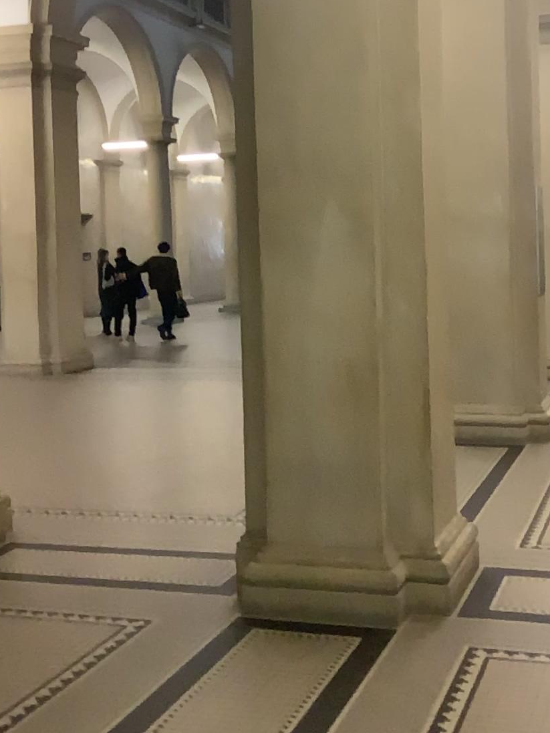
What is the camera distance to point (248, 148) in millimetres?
4734

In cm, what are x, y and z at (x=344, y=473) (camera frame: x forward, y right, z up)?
(466, 30, -46)

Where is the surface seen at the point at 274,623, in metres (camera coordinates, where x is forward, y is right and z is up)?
(4.64, 0.00, -1.08)

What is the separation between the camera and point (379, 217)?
449cm

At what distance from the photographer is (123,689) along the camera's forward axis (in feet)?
13.3

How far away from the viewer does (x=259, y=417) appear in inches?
188

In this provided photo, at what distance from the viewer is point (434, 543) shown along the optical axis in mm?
4855

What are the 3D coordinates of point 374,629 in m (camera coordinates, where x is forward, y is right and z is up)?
(4.49, 0.41, -1.07)

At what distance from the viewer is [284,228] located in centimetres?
466

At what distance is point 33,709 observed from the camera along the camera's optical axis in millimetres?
3952

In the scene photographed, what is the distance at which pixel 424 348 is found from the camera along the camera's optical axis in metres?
4.75

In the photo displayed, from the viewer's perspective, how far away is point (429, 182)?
476 centimetres
